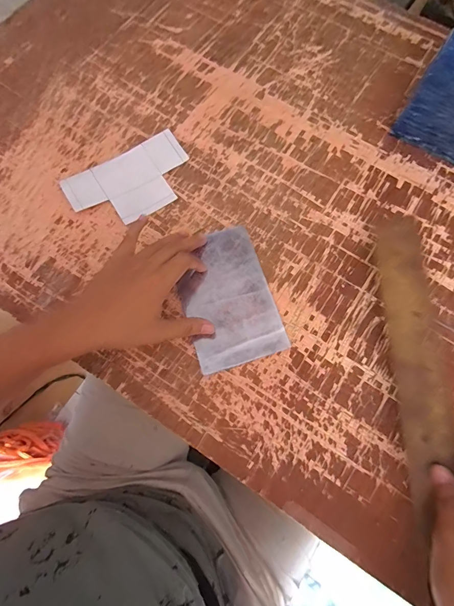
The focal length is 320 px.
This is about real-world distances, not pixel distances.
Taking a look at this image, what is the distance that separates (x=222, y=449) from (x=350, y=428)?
5.57 inches

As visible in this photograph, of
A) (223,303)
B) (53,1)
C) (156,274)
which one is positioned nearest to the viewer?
(156,274)

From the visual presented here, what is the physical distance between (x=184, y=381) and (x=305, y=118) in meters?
0.422

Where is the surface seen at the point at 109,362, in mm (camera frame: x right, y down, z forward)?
(-136, 69, 376)

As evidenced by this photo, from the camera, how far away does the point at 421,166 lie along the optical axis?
467 mm

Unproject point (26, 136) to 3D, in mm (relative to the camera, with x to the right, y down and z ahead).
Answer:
(-289, -239, 467)

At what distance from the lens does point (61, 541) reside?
1.037 feet

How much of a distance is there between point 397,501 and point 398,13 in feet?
2.516

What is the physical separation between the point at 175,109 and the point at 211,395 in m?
0.418

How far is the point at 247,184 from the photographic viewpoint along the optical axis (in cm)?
44.9

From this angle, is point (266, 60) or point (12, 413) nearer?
point (266, 60)

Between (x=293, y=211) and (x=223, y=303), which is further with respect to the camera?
(x=293, y=211)

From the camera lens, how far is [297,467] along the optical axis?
34.2 centimetres

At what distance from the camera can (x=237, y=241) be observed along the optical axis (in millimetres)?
421

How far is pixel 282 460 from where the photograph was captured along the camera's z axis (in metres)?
0.344

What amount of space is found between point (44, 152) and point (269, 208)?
0.329 m

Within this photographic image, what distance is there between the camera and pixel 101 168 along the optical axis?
1.468 feet

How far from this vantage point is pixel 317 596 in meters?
1.032

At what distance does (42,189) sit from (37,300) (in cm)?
15.9

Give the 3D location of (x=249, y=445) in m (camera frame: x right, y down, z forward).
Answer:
(0.024, 0.153, 0.348)

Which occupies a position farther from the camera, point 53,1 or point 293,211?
point 53,1

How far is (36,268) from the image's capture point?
0.408 m

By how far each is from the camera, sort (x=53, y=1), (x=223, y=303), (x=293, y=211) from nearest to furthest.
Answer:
(x=223, y=303) < (x=293, y=211) < (x=53, y=1)
